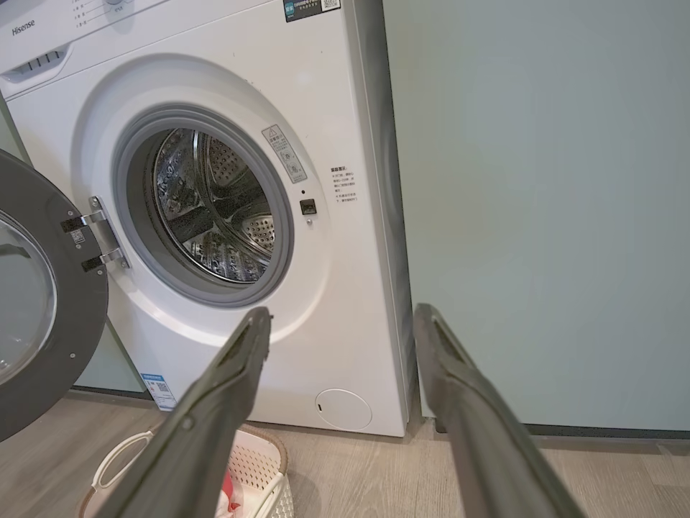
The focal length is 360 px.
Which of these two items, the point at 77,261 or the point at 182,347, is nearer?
the point at 77,261

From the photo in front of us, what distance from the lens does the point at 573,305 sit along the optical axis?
47.9 cm

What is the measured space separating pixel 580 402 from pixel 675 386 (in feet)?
0.419

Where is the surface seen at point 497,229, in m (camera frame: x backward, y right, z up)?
(-0.457, 0.197, 0.037)

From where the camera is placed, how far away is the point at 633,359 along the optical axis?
0.495 metres

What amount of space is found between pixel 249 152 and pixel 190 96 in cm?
11.2

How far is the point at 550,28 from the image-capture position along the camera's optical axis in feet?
1.172

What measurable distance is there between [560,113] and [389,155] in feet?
0.651

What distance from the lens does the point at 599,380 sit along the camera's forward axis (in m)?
0.521

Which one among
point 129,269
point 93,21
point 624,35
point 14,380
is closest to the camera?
point 624,35

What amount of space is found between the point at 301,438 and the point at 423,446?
0.820 feet

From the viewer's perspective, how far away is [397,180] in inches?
19.06

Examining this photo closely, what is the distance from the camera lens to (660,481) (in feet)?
1.791

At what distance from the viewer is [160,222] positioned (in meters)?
0.696

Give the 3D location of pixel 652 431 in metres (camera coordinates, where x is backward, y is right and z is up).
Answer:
(-0.542, 0.487, -0.272)

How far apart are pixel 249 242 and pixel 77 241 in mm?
366

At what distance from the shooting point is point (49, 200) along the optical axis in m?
0.543

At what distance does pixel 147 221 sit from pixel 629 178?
0.742 meters

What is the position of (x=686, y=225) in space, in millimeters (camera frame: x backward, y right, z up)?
(-408, 406, 40)

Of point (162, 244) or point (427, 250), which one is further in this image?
point (162, 244)

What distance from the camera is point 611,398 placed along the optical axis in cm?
53.0

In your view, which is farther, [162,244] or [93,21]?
[162,244]

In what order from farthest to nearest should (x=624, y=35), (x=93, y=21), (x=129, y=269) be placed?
(x=129, y=269) → (x=93, y=21) → (x=624, y=35)
